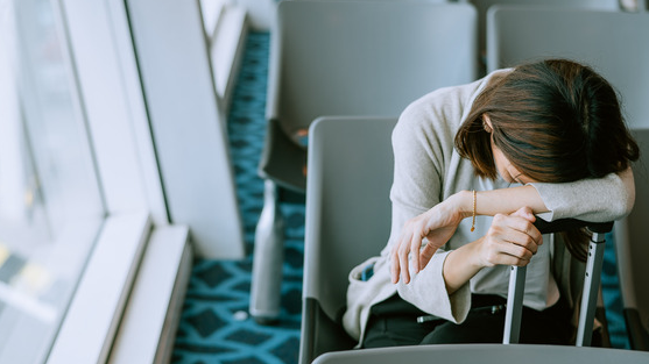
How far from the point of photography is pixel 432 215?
50.2 inches

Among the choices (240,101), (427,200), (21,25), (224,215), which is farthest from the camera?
(240,101)

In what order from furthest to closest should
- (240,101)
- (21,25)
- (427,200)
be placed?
1. (240,101)
2. (21,25)
3. (427,200)

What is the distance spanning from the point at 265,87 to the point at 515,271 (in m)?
3.13

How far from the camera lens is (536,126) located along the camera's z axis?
1.17m

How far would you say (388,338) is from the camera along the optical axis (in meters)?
1.51

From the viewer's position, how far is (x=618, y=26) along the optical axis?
2353 millimetres

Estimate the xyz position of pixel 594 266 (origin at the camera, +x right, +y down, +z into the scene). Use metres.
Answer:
(0.41, 0.13, 1.19)

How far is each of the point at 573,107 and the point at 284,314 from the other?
1505 mm

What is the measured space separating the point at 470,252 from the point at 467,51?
3.94 ft

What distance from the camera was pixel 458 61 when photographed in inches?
94.0

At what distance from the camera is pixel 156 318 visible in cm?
225

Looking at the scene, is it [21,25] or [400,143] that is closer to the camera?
[400,143]

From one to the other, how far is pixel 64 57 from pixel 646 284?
176 cm

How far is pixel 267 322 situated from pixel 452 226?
1.27 m

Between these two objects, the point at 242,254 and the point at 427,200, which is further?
the point at 242,254

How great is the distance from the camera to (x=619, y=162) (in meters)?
1.24

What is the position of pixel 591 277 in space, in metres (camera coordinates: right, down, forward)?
(0.41, 0.15, 1.20)

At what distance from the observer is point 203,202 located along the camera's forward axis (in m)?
2.65

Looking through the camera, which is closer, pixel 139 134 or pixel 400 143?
pixel 400 143

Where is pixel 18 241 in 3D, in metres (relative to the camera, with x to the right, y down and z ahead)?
(-0.85, 0.17, 2.16)

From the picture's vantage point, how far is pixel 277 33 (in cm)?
240

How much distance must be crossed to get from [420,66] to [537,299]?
1.08m
